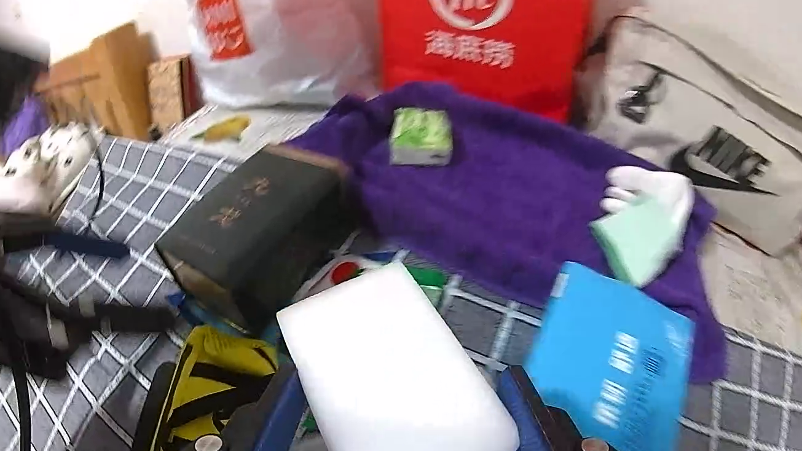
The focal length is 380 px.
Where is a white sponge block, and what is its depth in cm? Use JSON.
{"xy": [416, 429], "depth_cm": 9.7}
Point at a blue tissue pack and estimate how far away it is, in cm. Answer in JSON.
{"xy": [610, 354], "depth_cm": 15.6}
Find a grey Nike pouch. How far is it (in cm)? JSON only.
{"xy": [675, 96], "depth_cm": 27.0}
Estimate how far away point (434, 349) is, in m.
0.112
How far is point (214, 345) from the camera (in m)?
0.202
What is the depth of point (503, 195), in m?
0.317
